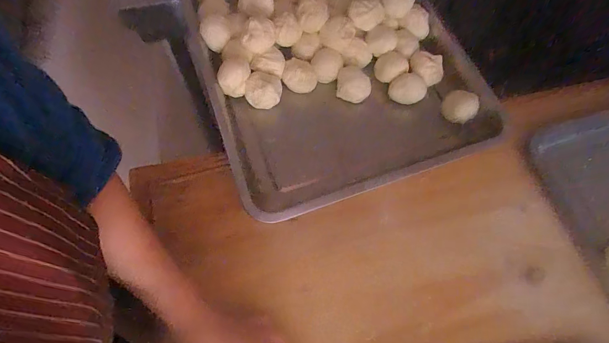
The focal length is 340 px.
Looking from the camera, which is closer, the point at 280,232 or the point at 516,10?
the point at 280,232

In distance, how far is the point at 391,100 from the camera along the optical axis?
1.798ft

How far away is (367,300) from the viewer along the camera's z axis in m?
0.440

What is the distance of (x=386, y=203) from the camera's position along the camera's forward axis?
19.27 inches

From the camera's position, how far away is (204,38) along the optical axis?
0.532 meters

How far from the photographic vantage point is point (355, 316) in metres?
0.430

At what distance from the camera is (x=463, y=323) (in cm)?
42.5

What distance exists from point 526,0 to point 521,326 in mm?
466

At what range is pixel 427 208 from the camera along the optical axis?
491 millimetres

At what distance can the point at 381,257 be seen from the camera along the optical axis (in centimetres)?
46.5

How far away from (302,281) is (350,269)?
65mm

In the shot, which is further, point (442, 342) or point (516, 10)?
point (516, 10)

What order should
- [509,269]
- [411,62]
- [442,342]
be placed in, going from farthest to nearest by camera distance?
1. [411,62]
2. [509,269]
3. [442,342]

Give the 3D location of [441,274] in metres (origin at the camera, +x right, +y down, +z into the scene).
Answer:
(0.181, 0.136, 0.454)

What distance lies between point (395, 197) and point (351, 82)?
0.618ft

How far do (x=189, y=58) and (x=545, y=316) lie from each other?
604 millimetres

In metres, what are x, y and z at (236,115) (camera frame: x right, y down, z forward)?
(-0.104, -0.085, 0.526)

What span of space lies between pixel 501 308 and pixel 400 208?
0.567 feet

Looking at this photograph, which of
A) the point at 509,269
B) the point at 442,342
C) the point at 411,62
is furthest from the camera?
the point at 411,62

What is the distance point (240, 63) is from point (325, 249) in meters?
0.292

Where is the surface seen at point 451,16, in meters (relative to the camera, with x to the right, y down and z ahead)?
(0.241, -0.253, 0.564)

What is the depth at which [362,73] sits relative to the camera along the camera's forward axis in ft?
1.756

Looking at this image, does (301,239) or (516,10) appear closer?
(301,239)
